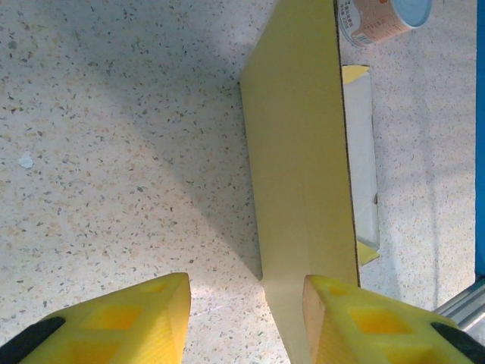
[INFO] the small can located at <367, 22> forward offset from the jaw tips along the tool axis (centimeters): 28.0
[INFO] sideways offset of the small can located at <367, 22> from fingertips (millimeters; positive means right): +124
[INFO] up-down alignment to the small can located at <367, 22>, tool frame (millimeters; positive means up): +82
